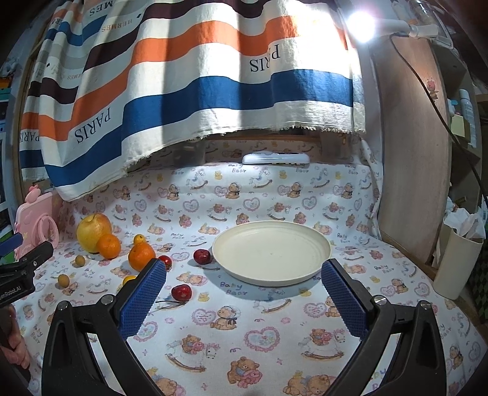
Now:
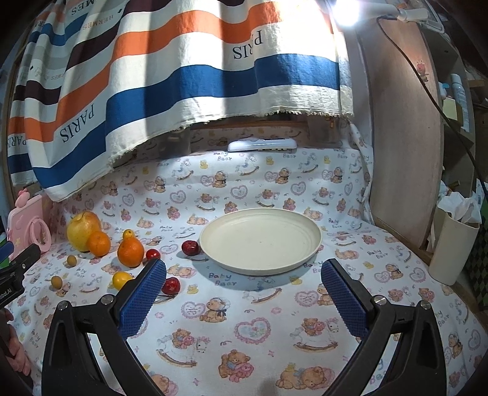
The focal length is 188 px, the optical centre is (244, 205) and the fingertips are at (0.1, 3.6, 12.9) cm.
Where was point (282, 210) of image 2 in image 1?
[293, 223]
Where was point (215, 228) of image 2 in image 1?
[227, 239]
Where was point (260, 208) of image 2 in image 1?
[271, 221]
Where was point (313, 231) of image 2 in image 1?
[322, 245]
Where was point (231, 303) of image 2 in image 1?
[241, 312]
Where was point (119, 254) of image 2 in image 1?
[130, 258]
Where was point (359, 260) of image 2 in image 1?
[366, 274]
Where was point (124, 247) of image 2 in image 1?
[136, 252]
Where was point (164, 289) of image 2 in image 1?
[175, 295]
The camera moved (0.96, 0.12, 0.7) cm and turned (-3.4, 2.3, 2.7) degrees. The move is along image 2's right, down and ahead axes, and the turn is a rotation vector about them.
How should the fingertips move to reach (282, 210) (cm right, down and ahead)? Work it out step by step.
In image 1: (293, 223)
Lens distortion: small
Corrected for the turn = (293, 223) rotated by (3.4, -2.3, -2.7) degrees = (285, 210)
Parallax in x = 285 - 282 = 3 px, too small to triangulate
Estimated depth ~ 37.1 cm
Right of the camera ~ 7.7 cm
Down from the camera ~ 1.0 cm
Offset = (right, down, depth) - fingertips = (7.7, 1.0, 37.1) - (0.1, 3.6, 12.9) = (7.6, -2.6, 24.2) cm
If I closed now, would that point be between the fingertips? no
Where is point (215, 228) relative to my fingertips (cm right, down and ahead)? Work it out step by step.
In image 1: (227, 239)
Lens distortion: small
Corrected for the turn = (227, 239) rotated by (3.4, -2.3, -2.7) degrees = (221, 229)
Parallax in x = 221 - 215 = 6 px, too small to triangulate
Estimated depth ~ 34.0 cm
Right of the camera = (x - centre x) * depth / focal length = (215 - 244) * 34.0 / 188 = -5.2 cm
Down from the camera = (y - centre y) * depth / focal length = (228 - 205) * 34.0 / 188 = 4.2 cm
Offset = (right, down, depth) - fingertips = (-5.2, 4.2, 34.0) - (0.1, 3.6, 12.9) = (-5.3, 0.6, 21.1) cm
If I closed now, would that point be between the fingertips? no
